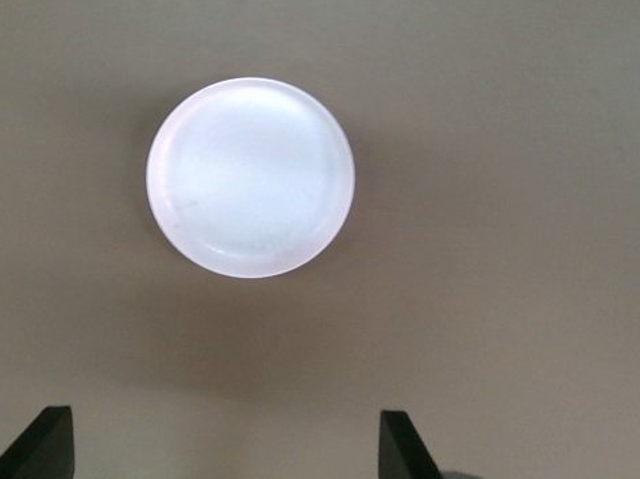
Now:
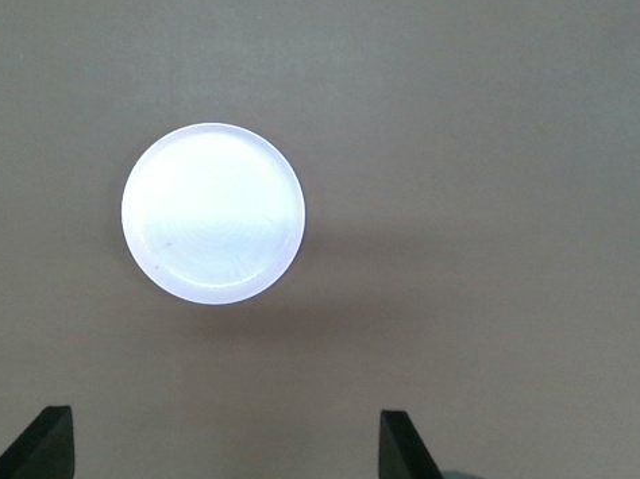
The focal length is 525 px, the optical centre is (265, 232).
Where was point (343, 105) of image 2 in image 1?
[418, 84]
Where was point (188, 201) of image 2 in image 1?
[223, 160]
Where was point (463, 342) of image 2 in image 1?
[480, 349]
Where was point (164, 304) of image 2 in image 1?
[177, 265]
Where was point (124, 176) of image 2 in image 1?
[157, 120]
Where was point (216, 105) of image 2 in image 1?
[276, 57]
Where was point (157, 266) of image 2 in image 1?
[177, 225]
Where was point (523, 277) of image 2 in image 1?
[556, 296]
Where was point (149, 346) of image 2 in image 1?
[154, 305]
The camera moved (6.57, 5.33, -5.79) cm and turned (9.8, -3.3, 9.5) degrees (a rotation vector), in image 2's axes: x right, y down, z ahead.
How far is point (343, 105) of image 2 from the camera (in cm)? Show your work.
In image 1: (418, 84)
Lens distortion: small
With the camera's turn undone = (418, 84) rotated by (-9.8, 3.3, -9.5) degrees = (426, 150)
Parallax in x = 426 - 343 = 83 px
Pixels from centre = 426 - 265 = 161 px
Depth = (focal length * move right - pixels from centre * move ahead) / parallax = (525 * 6.57 - 161 * (-5.79)) / 83 = (3449.25 - (-932.19)) / 83 = 4381.44 / 83 = 52.8 cm
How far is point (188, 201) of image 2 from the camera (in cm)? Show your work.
In image 1: (223, 160)
Lens distortion: small
With the camera's turn undone = (223, 160) rotated by (-9.8, 3.3, -9.5) degrees = (250, 255)
Parallax in x = 250 - 188 = 62 px
Pixels from centre = 250 - 265 = -15 px
Depth = (focal length * move right - pixels from centre * move ahead) / parallax = (525 * 6.57 - (-15) * (-5.79)) / 62 = (3449.25 - 86.85) / 62 = 3362.4 / 62 = 54.2 cm
